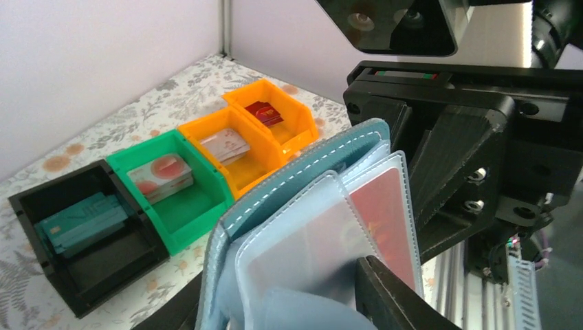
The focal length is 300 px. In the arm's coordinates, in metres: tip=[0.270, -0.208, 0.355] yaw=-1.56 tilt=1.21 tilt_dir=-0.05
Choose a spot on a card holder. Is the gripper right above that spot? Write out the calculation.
Card holder: pixel (295, 175)
Spot straight below the gripper: (298, 271)
Offset right in the image ≈ -0.006 m
Offset up in the image ≈ 0.009 m
Image right, in the arm's axes = (cos(yaw), sin(yaw)) = (cos(-1.56), sin(-1.56)) = (0.011, -1.000)
Image up, in the arm's axes = (-sin(yaw), cos(yaw)) = (1.000, 0.011)
Move = offset right × image right + offset up × image up = -0.006 × (0.011, -1.000) + 0.009 × (1.000, 0.011) = (0.009, 0.006) m
Goal = tip + move = (0.270, -0.208) + (0.009, 0.006) = (0.279, -0.202) m
Length of the move = √(0.009² + 0.006²) = 0.011 m
Lined up (within 0.02 m)? 0.011 < 0.02, so yes
